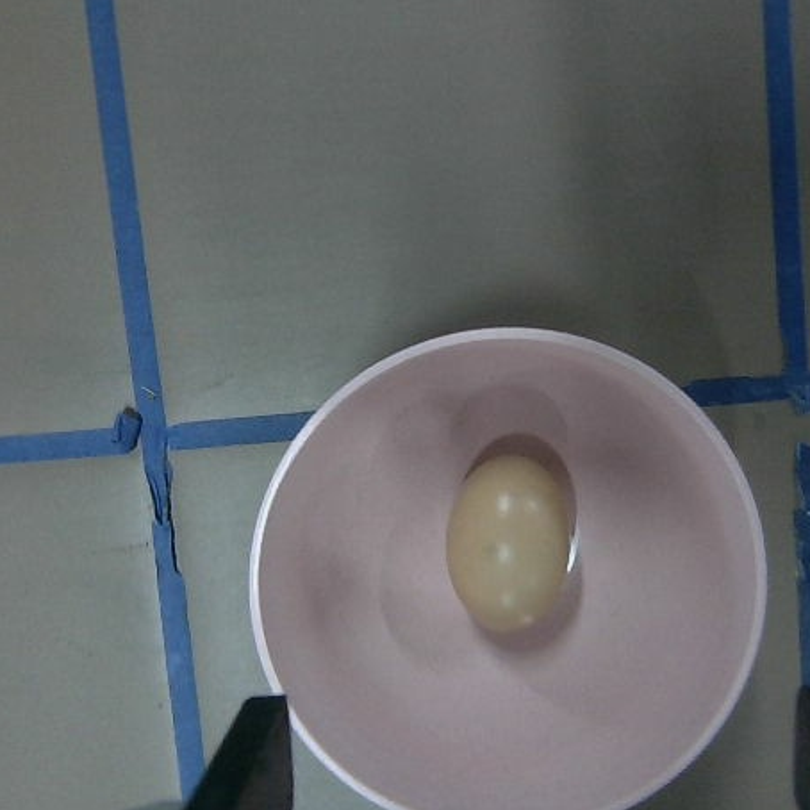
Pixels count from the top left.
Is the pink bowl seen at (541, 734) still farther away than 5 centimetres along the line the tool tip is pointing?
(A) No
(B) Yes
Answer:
(B)
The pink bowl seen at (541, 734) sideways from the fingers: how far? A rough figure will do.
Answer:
Right: 1 centimetre.
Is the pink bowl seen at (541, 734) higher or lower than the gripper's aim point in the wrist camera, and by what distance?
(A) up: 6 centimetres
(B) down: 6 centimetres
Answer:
(B)
